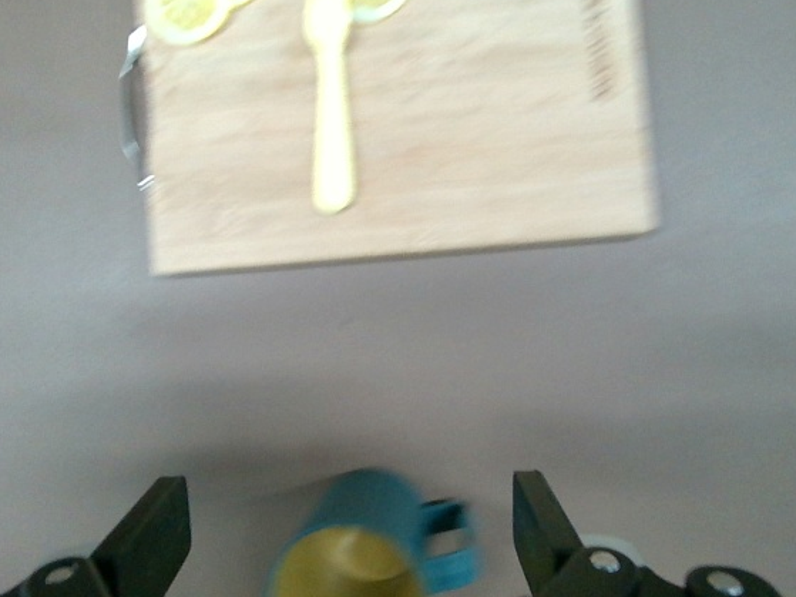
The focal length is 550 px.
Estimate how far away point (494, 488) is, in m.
0.36
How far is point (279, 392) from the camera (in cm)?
37.9
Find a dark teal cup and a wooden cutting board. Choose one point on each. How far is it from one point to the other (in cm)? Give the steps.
Dark teal cup: at (360, 563), depth ≈ 35.3 cm
Wooden cutting board: at (499, 93), depth ≈ 34.8 cm
Gap across the image ≈ 31.3 cm
Depth gap = 35.3 − 34.8 = 0.5 cm
Total distance = √(gap across the image² + depth gap²) = √(31.3² + 0.5²) = 31.3 cm
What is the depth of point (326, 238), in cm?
36.1
